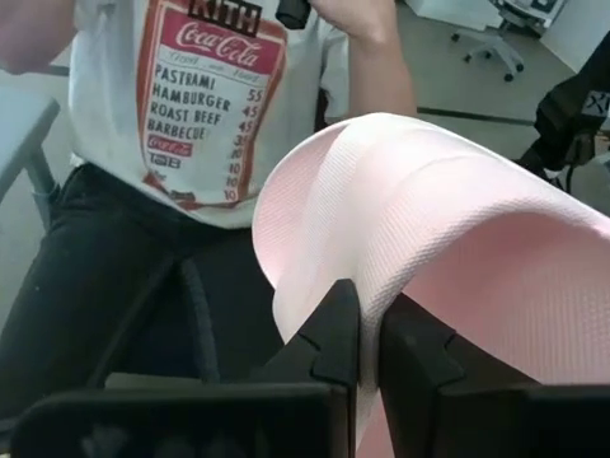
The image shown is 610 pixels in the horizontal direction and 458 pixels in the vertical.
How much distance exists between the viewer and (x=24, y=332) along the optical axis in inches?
22.74

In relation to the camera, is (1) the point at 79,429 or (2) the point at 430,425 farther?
(2) the point at 430,425

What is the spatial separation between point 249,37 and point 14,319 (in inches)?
19.93

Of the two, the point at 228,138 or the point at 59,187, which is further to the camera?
the point at 59,187

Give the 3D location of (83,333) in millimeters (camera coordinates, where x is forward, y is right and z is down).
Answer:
(589, -305, 145)

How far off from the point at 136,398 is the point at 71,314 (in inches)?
25.47

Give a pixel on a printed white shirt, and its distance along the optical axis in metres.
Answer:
[203,103], 0.584 metres

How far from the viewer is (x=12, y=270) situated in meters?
1.15

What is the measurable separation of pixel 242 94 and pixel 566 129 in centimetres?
44.2

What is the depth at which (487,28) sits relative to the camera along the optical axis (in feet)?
10.48

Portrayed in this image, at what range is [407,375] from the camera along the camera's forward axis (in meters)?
0.07

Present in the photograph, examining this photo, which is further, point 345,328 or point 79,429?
point 345,328

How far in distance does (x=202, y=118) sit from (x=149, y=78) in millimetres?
84

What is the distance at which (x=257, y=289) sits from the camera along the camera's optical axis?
698mm

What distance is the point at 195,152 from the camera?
0.63 meters

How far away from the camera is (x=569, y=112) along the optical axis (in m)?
0.50

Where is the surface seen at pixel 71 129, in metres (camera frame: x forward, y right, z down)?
(0.645, -0.351, -0.151)

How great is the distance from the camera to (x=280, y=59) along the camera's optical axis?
1.843 ft
